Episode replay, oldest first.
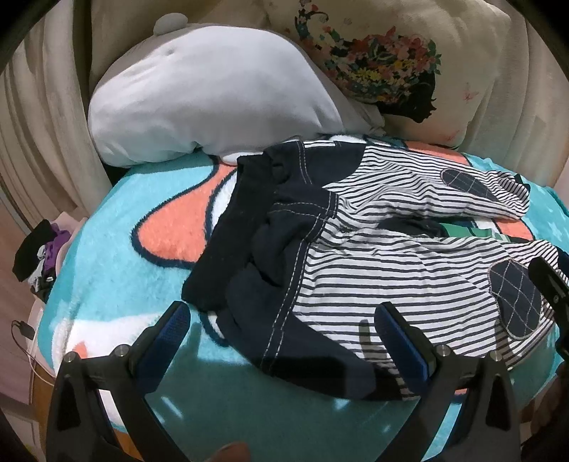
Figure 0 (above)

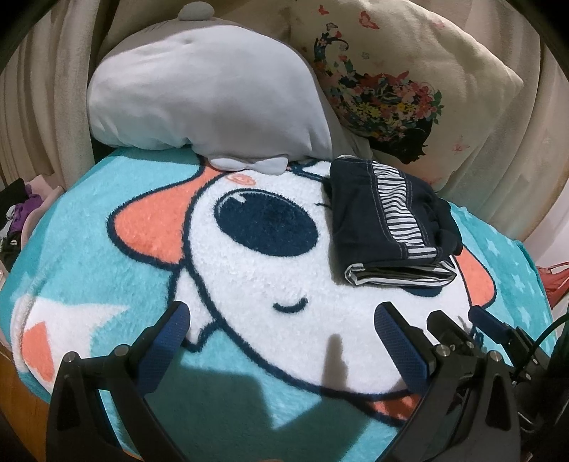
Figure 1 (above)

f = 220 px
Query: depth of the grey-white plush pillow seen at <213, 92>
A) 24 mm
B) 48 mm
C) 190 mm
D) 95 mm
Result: C
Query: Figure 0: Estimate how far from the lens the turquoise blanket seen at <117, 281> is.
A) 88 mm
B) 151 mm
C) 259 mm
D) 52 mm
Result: B
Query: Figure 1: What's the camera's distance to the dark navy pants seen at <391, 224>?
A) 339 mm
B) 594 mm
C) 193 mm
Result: C
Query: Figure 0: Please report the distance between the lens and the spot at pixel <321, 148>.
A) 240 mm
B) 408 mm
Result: A
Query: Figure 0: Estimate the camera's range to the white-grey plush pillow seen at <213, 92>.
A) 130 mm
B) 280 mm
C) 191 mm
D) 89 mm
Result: C
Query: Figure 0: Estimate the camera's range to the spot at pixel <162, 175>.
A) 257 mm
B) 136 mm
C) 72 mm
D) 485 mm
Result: A
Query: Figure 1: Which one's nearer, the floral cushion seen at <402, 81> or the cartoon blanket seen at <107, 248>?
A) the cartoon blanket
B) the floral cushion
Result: A
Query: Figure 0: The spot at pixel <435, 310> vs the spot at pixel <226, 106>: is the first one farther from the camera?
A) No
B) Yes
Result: A
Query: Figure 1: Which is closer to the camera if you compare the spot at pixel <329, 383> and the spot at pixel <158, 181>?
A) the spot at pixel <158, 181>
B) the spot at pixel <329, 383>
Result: B
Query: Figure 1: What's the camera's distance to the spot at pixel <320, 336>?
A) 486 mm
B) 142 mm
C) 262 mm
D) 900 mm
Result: B
